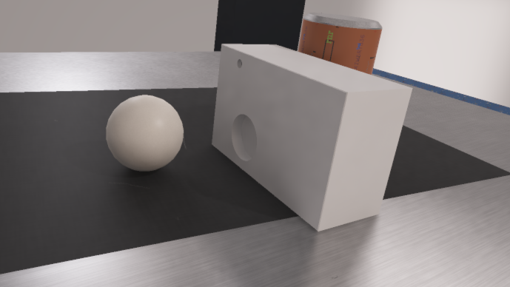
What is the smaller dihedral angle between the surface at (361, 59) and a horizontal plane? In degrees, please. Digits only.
90

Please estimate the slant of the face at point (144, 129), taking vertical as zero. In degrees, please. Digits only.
27

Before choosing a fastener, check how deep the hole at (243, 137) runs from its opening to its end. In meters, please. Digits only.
0.010

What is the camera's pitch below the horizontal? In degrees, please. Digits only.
22

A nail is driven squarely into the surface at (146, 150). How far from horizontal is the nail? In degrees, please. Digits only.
2

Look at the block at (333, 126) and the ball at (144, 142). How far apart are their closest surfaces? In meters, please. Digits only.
0.044

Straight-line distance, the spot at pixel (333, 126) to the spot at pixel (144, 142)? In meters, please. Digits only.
0.126

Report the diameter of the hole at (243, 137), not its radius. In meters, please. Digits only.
0.037

